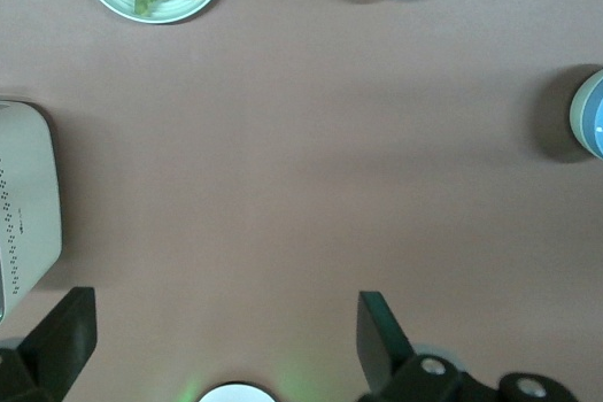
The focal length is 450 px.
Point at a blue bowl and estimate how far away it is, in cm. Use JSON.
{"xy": [594, 107], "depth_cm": 53.2}
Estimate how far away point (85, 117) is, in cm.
61.8
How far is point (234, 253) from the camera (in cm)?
66.3
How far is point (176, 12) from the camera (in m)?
0.570
